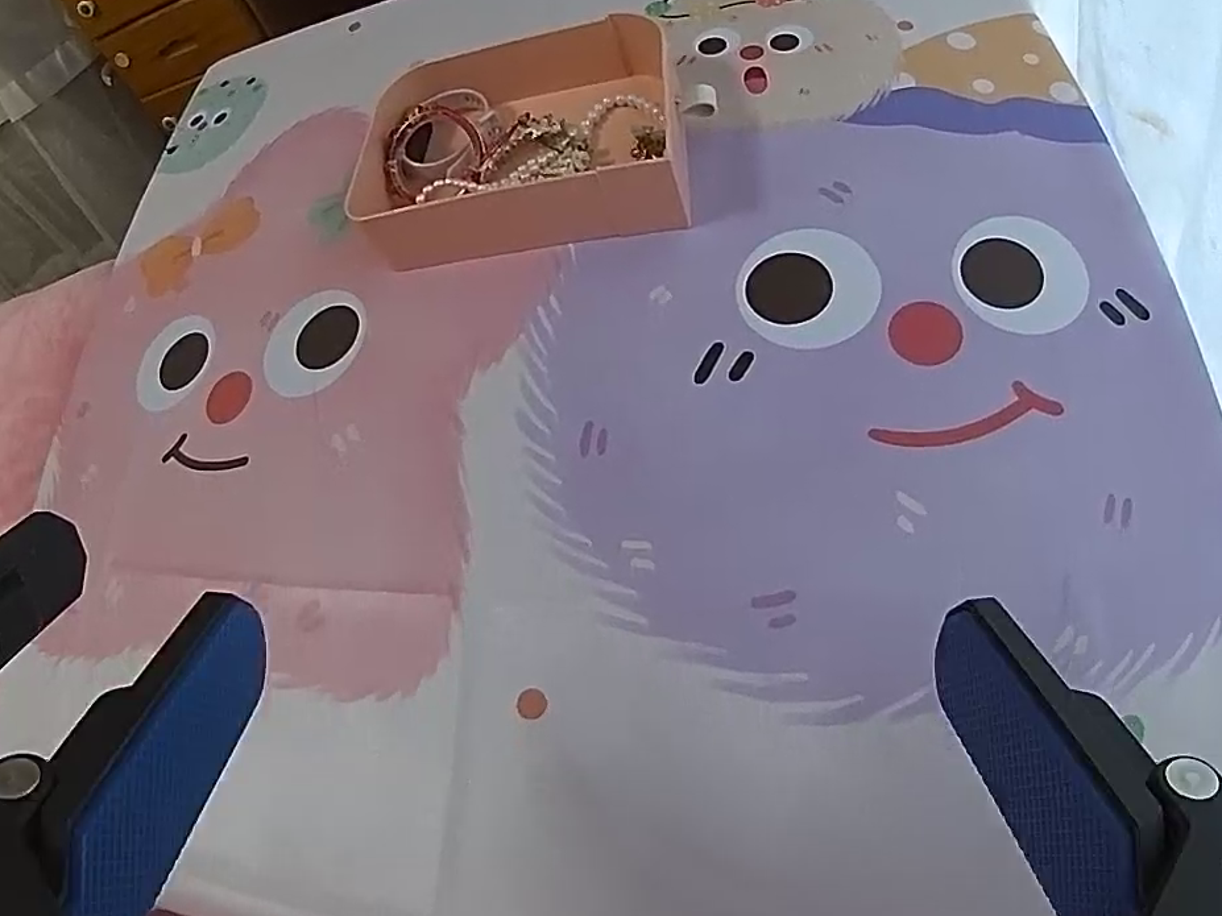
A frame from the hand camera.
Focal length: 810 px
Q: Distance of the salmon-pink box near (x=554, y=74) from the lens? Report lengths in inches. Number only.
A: 18.3
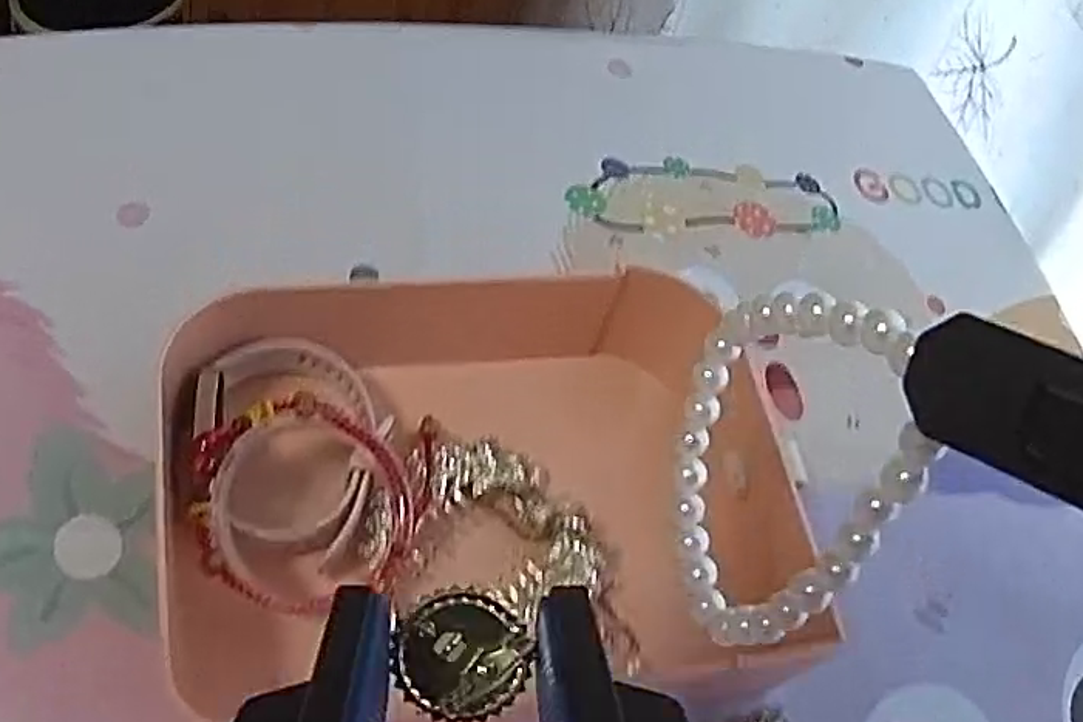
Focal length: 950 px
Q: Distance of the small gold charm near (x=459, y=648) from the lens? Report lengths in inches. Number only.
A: 4.9
